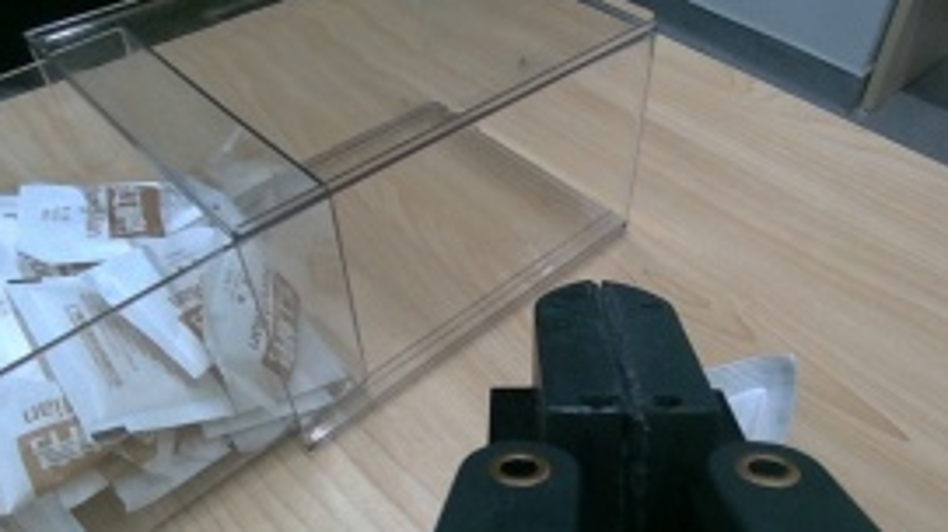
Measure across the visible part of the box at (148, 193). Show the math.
Real span ≈ 18.0 cm
Edge pixels: (47, 29), (300, 440)
Apparent span = √((300 - 47)² + (440 - 29)²) = 483 px
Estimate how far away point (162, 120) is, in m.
0.260
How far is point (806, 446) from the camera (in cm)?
29.3
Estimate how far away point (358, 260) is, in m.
0.249
